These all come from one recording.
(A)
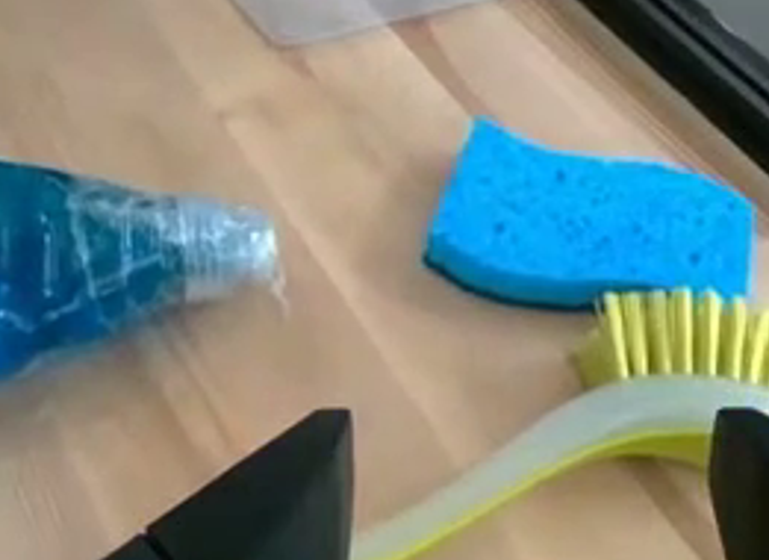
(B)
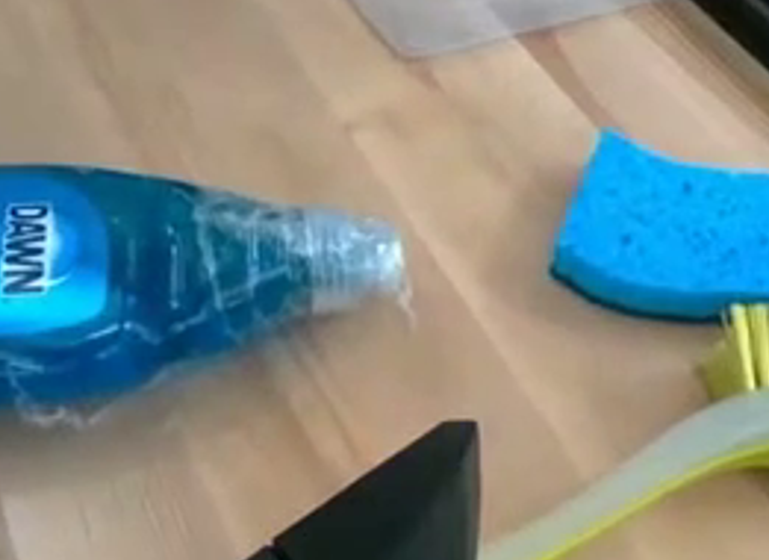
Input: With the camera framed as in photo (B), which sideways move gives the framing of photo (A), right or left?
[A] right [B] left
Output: A
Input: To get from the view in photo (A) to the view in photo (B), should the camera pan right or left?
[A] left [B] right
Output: A
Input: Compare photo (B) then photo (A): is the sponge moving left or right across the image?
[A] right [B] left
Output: B
